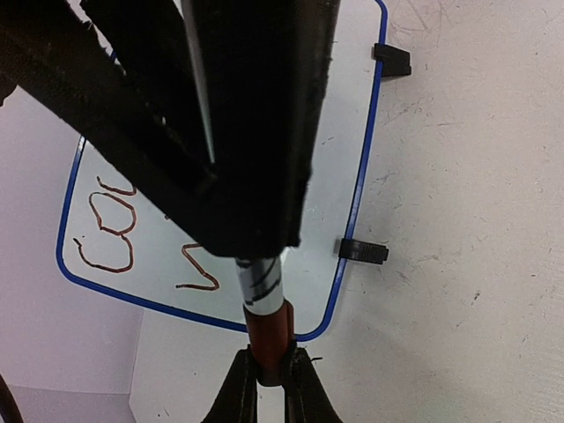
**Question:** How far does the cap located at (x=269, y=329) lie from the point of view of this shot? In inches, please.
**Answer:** 3.2 inches, roughly.

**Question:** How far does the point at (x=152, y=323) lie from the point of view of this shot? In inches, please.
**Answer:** 20.0 inches, roughly.

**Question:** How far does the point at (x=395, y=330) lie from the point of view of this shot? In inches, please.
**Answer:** 7.3 inches, roughly.

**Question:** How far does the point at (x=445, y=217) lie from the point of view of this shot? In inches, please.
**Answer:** 7.0 inches, roughly.

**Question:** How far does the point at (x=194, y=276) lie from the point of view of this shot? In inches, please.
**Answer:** 7.7 inches, roughly.

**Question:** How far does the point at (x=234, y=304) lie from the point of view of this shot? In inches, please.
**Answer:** 7.8 inches, roughly.

